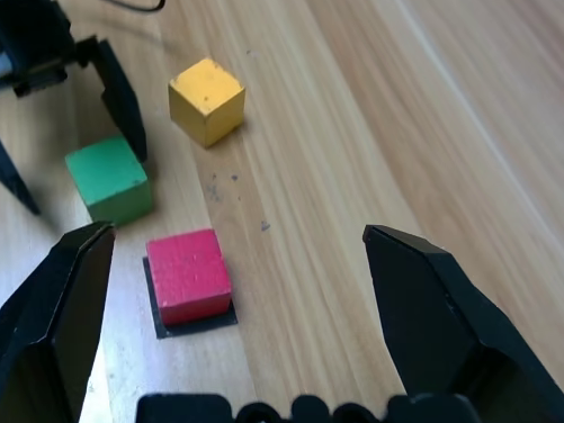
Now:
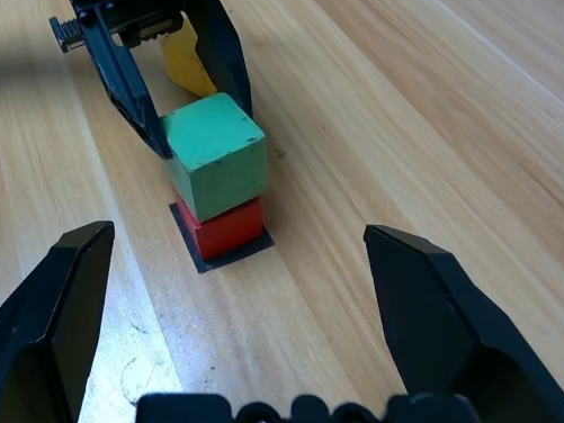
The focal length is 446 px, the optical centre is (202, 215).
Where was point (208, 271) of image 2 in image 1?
[167, 338]
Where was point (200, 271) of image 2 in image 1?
[159, 336]
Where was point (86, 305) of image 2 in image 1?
on the gripper
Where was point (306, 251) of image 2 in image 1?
[266, 336]
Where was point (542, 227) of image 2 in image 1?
hidden
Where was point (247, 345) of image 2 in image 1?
out of view
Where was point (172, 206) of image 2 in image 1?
[145, 260]
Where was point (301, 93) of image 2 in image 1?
[297, 161]
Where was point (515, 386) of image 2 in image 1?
on the gripper
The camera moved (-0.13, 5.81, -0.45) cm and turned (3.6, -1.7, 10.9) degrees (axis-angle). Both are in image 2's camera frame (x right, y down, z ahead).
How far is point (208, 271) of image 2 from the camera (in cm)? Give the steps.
Same point in image 1: (167, 338)
Lens distortion: small
With the camera's turn undone = (167, 338) rotated by (-3.6, 1.7, -10.9) degrees = (207, 372)
Shift in y = 372 - 271 = 101 px
Pixels from centre = 372 - 215 = 157 px
Depth = (focal length * move down - pixels from centre * move ahead) / shift = (446 * 5.81 - 157 * (-0.45)) / 101 = (2591.26 - (-70.65)) / 101 = 2661.91 / 101 = 26.4 cm
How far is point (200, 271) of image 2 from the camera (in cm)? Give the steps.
Same point in image 1: (159, 336)
Lens distortion: small
With the camera's turn undone = (159, 336) rotated by (-3.6, 1.7, -10.9) degrees = (198, 371)
Shift in y = 371 - 271 = 100 px
Pixels from centre = 371 - 215 = 156 px
Depth = (focal length * move down - pixels from centre * move ahead) / shift = (446 * 5.81 - 156 * (-0.45)) / 100 = (2591.26 - (-70.2)) / 100 = 2661.46 / 100 = 26.6 cm
